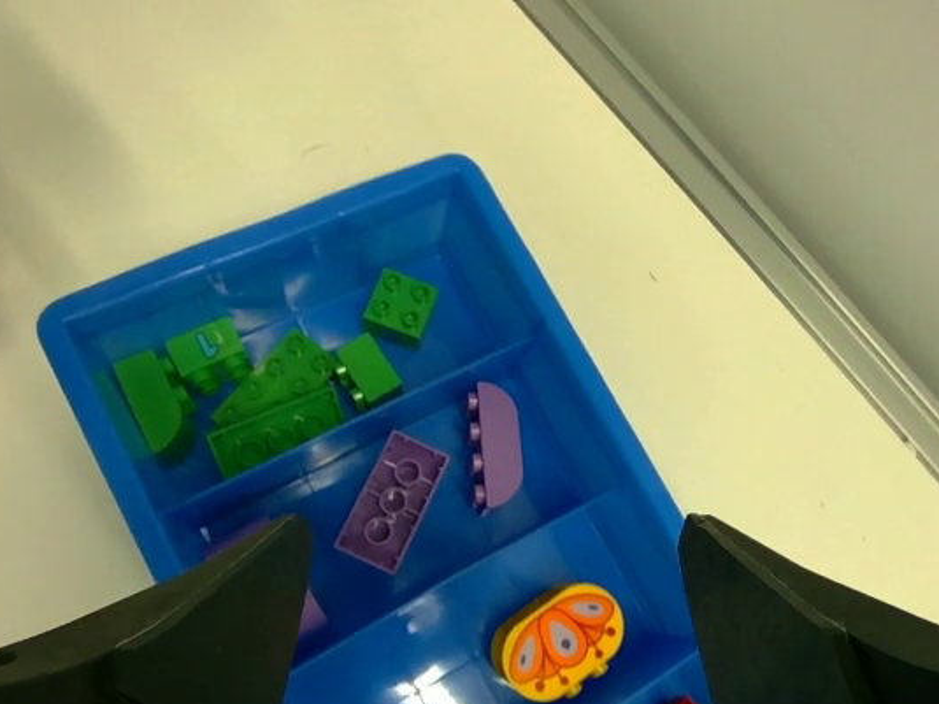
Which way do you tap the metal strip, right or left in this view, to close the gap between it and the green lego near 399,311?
left
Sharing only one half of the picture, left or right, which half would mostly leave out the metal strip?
left
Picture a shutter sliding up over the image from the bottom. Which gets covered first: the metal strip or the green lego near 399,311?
the green lego
